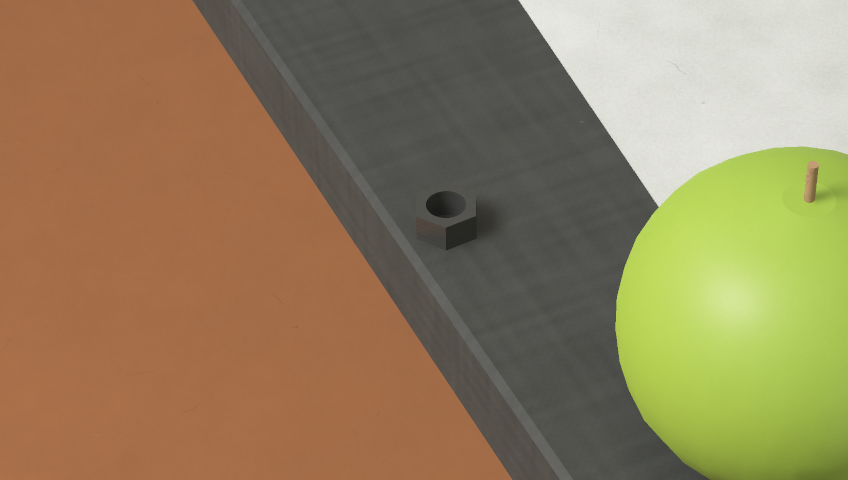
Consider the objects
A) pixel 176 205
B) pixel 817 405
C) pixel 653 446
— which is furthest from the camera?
pixel 176 205

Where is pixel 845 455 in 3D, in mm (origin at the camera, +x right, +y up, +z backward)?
(94, -48, -546)

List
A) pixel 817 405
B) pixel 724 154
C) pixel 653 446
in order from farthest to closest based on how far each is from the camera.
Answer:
pixel 724 154, pixel 653 446, pixel 817 405

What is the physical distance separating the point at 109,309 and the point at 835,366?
139.2 centimetres

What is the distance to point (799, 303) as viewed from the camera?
1.756 feet

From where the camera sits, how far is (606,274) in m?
0.646

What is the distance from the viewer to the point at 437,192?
659 mm

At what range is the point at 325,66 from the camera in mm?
714

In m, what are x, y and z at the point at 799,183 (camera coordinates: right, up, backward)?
(0.085, 0.013, -0.554)

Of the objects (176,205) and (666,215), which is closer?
(666,215)

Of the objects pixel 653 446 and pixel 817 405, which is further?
pixel 653 446

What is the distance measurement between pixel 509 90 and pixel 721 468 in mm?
179

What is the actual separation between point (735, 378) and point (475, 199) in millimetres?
135

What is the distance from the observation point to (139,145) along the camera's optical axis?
6.663 ft

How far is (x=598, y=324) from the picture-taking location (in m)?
0.633

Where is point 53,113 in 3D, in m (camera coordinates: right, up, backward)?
(-0.311, 0.106, -2.064)

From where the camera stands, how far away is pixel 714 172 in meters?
0.568

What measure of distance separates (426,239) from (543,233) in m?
0.032

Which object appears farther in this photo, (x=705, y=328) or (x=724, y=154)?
(x=724, y=154)

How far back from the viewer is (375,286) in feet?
6.233

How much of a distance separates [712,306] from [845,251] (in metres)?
0.031

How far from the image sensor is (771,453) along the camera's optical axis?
1.793ft

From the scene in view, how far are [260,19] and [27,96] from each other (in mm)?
1382
